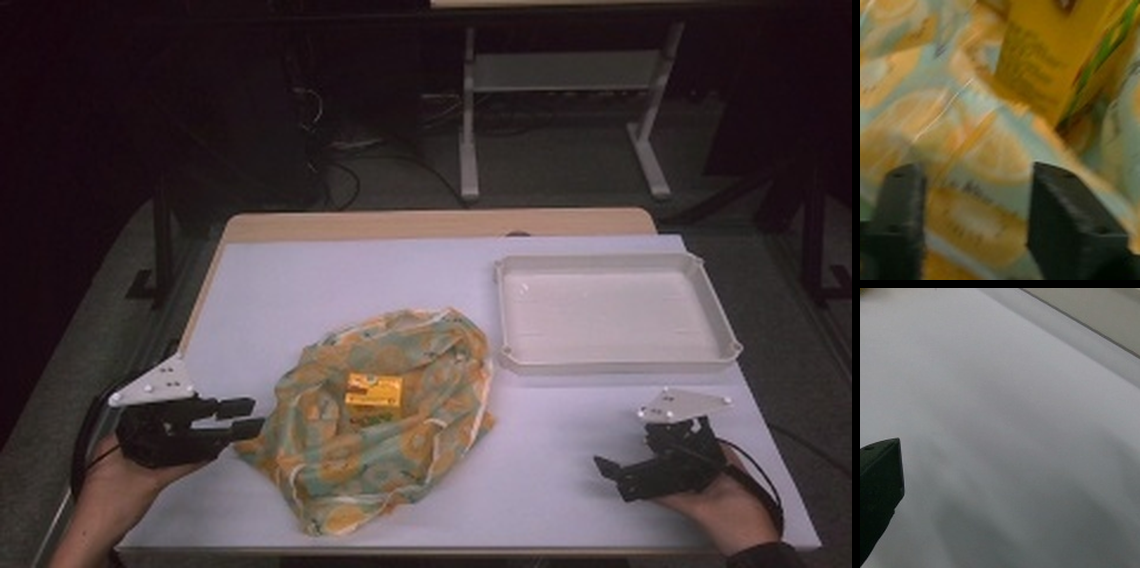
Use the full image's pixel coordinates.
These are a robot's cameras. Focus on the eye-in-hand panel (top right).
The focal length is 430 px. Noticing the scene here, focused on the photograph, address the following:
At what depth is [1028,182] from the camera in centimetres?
13.2

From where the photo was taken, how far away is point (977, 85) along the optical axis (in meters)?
0.142

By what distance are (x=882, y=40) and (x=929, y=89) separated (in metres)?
0.057

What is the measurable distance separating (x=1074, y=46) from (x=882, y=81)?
0.081 meters

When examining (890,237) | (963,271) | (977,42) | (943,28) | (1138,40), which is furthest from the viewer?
(977,42)

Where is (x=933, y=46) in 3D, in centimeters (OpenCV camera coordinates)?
(-2.7, -3.8, 17.6)

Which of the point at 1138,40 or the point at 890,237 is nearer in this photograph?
the point at 890,237

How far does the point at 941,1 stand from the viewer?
218mm

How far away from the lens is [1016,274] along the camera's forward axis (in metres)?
0.148

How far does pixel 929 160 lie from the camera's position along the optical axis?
0.135m

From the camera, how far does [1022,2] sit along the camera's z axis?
19.0cm

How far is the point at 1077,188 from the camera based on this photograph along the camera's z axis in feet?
0.306

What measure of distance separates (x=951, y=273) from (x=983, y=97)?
78mm

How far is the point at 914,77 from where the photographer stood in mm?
158

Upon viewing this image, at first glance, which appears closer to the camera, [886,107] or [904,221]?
[904,221]

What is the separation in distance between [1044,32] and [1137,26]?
0.050 metres

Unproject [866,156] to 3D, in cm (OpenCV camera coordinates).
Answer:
(-4.6, 0.6, 14.2)
